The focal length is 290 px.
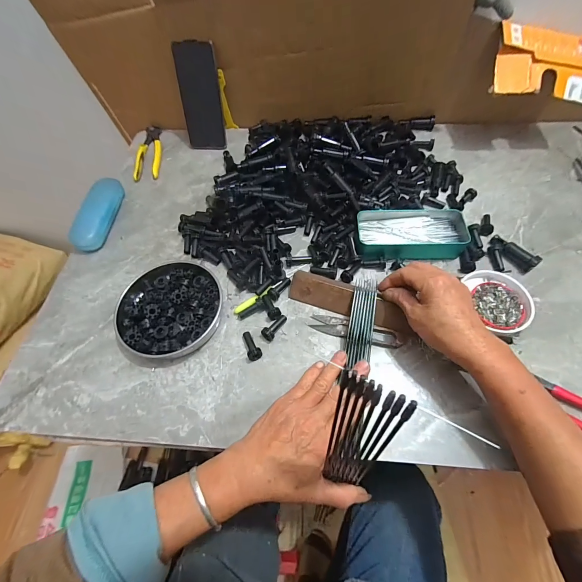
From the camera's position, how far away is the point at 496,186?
0.50m

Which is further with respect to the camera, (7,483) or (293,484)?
(7,483)

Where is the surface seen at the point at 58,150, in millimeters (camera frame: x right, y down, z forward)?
(-856, -517, 1058)

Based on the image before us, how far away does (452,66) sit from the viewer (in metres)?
0.50

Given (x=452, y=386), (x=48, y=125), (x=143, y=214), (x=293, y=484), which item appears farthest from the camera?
(x=48, y=125)

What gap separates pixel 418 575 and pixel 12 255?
134.7cm

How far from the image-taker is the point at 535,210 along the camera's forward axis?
46.3 centimetres

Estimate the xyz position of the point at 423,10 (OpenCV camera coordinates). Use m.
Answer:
(0.200, -0.424, 0.433)

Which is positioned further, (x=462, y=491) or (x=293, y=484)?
(x=462, y=491)

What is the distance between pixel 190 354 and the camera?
0.38 metres

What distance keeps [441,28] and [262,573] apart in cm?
87.8

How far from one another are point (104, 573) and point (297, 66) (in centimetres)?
74.1

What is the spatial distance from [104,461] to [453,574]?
3.935 ft

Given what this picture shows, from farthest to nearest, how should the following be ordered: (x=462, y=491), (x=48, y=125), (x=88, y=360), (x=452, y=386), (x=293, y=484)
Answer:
(x=48, y=125) → (x=462, y=491) → (x=88, y=360) → (x=452, y=386) → (x=293, y=484)

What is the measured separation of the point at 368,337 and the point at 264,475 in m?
0.18

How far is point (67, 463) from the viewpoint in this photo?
1022 mm

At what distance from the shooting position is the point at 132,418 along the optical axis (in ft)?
1.12

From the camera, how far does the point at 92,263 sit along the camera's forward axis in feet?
1.51

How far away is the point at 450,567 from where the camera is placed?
86.7cm

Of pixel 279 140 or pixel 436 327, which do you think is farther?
pixel 279 140

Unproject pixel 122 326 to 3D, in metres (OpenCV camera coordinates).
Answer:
(-0.220, 0.047, 0.376)

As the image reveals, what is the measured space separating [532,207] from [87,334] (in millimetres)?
709

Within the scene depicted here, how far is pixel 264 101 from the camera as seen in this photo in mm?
599
